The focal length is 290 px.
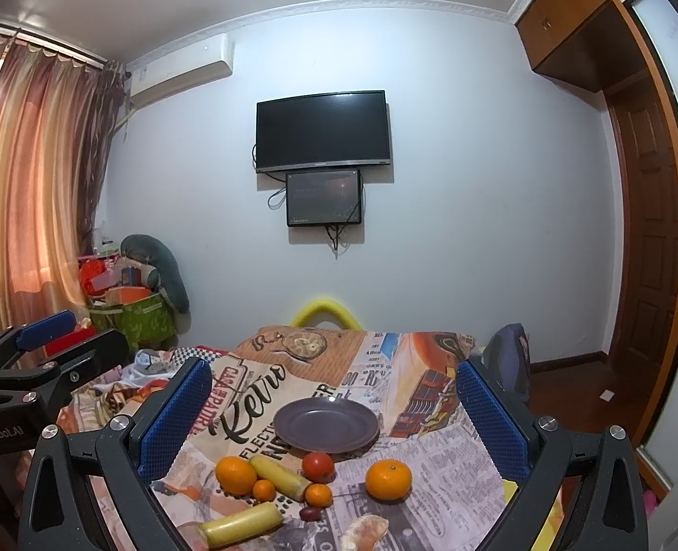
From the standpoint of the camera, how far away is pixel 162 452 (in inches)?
2.73

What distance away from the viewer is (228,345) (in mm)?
1718

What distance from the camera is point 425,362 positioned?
69.1cm

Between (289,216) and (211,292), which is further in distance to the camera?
(211,292)

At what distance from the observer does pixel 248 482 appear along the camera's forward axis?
1.026ft

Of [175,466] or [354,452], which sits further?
[354,452]

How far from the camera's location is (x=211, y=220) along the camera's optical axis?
1.61 m

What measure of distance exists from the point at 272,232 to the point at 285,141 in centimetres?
51.8

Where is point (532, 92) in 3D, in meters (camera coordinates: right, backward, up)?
(1.256, -1.286, 1.190)

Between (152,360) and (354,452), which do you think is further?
(152,360)

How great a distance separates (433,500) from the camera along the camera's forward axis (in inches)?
11.84

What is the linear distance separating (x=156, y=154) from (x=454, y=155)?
1.90m

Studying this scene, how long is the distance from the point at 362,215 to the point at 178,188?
3.866 ft

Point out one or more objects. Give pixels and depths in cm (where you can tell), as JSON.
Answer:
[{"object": "purple plate", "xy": [326, 424], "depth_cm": 50.2}, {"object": "counter", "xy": [440, 444], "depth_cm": 41.9}, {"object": "peeled orange segment", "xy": [365, 540]}, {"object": "tomato", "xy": [318, 466], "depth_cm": 35.1}]

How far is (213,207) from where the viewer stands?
160.2 centimetres

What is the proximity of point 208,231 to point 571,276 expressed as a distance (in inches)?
91.07

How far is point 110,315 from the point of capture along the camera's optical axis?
1.27m

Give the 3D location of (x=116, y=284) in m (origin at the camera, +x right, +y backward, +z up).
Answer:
(-1.307, -1.343, -0.046)
